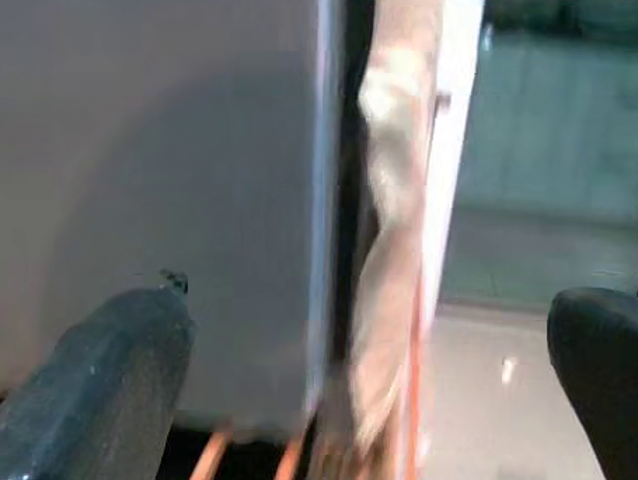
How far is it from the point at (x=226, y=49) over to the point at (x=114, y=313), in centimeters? 18.4 centimeters
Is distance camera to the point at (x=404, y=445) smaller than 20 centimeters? nope
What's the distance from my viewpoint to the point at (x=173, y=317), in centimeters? 8.8 centimeters
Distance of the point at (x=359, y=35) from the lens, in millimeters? 238 millimeters
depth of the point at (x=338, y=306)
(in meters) 0.298 meters
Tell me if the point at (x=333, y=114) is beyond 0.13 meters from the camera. yep
